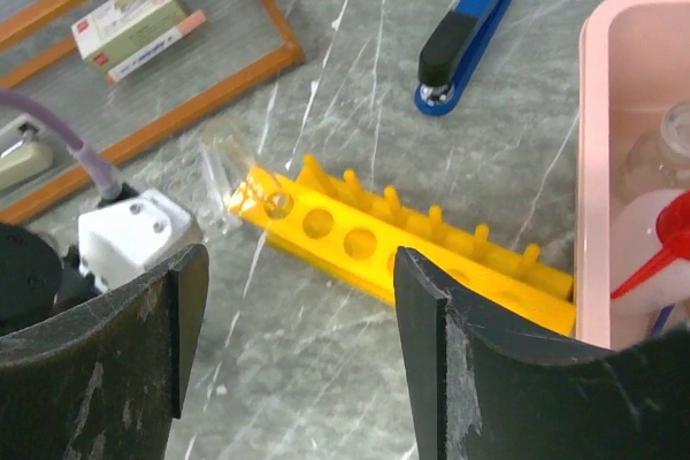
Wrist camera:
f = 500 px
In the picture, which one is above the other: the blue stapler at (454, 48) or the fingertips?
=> The blue stapler at (454, 48) appears above the fingertips in the picture.
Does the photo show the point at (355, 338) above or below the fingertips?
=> In the photo, the point at (355, 338) is below the fingertips.
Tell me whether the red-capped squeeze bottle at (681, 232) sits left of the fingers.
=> nope
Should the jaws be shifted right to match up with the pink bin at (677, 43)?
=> yep
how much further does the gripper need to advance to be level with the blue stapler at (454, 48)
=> About 25.8 cm, forward only.
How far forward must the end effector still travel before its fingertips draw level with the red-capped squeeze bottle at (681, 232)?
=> Around 5.5 cm to go.
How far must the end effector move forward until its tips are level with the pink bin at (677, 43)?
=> Roughly 17.7 cm ahead of the tips.
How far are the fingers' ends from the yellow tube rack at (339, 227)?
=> I estimate 18.0 cm.
